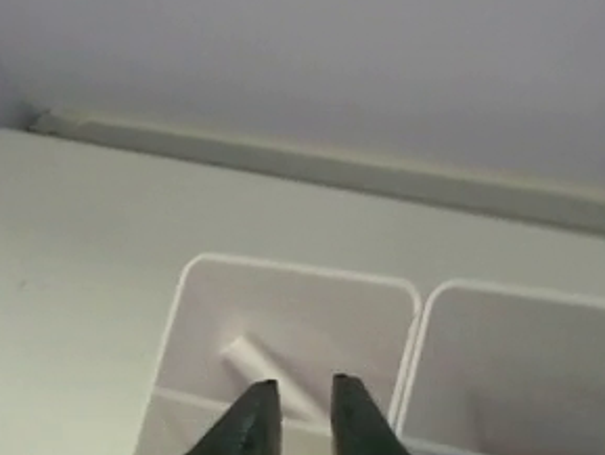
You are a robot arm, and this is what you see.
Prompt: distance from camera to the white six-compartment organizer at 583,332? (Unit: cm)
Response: Depth: 24.5 cm.

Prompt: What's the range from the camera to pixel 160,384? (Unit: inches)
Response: 11.8 in or so.

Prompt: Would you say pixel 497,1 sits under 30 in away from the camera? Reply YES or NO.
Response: YES.

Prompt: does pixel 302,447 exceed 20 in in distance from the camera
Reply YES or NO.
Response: NO.

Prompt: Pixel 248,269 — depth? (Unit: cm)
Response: Close to 29.9 cm.

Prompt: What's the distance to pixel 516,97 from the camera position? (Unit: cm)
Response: Somewhere near 45.1 cm.

